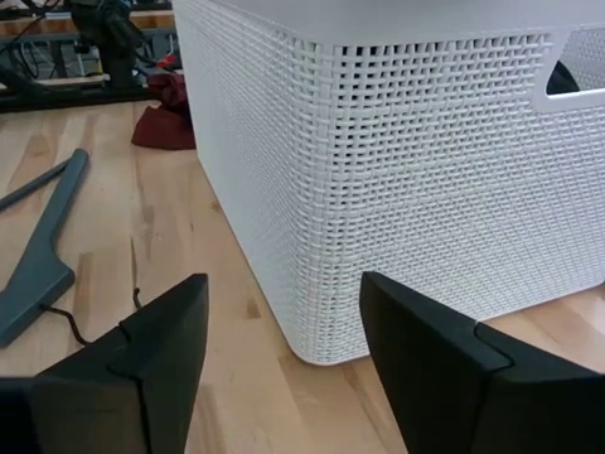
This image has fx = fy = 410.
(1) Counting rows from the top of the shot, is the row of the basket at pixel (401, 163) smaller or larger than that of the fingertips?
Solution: smaller
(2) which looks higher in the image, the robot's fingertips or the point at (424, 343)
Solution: the robot's fingertips
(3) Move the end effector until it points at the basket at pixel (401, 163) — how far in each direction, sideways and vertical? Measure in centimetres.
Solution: right 5.1; up 2.1
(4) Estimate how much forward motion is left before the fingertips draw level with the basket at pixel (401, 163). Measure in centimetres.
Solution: 7.7
